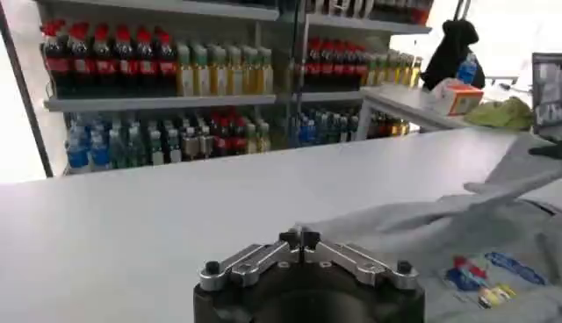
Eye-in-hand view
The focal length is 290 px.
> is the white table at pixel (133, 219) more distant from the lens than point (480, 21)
No
